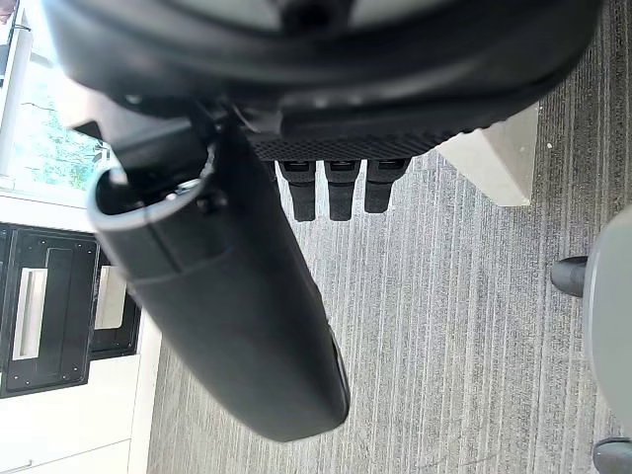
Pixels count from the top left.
Determine the additional camera distance of pixel column 36, row 150 over pixel column 573, row 320. Use inches. Answer in JSON. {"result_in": 31.2}
How far is pixel column 40, row 310 from where the picture was taken in inches? Answer in JSON. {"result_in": 38.5}
Taking depth into account, what's the distance between pixel column 40, row 310 and pixel column 36, row 150 in inches? Answer in JSON. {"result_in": 30.9}
At what distance from the camera does pixel column 387, row 262 appear in inches? Answer in JSON. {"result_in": 30.1}
